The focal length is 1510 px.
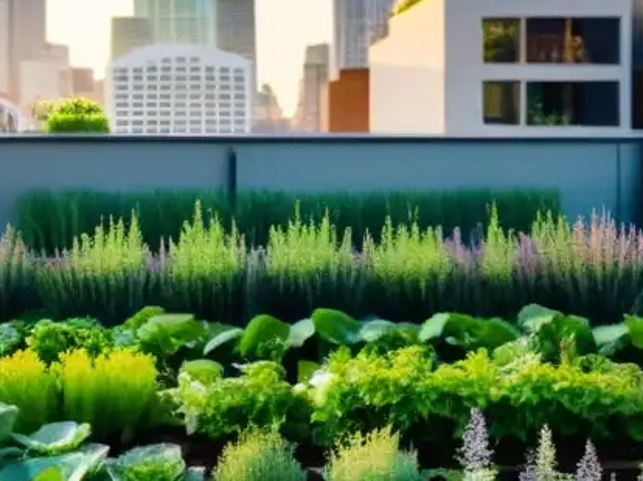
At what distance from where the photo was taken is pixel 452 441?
432 cm

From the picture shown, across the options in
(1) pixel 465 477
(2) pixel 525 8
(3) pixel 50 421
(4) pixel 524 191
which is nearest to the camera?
(1) pixel 465 477

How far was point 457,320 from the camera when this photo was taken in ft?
18.2

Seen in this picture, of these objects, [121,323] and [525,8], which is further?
[525,8]

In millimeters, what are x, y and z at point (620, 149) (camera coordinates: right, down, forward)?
(1816, -552, 9269)

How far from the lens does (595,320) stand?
6539 millimetres

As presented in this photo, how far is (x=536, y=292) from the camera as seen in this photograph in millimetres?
6619

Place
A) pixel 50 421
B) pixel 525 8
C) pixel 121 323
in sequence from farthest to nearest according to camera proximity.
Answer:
pixel 525 8 → pixel 121 323 → pixel 50 421

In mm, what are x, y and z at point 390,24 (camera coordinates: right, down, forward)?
(1536, -4826, 33823)

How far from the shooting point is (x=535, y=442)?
444cm

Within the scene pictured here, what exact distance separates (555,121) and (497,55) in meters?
1.77

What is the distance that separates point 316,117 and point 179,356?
5702 centimetres

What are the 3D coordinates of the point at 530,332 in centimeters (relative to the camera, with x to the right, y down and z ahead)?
(78, 34, 567)

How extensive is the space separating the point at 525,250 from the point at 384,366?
2.51 metres

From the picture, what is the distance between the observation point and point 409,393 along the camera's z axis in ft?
13.9

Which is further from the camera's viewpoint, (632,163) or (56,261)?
(632,163)

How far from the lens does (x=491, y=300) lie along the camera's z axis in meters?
6.59

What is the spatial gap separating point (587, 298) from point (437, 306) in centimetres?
65

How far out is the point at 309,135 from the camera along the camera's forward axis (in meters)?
9.25

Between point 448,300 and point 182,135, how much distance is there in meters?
2.87

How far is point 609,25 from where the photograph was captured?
26353 mm

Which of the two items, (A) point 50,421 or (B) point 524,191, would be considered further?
(B) point 524,191

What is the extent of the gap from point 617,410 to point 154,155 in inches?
206
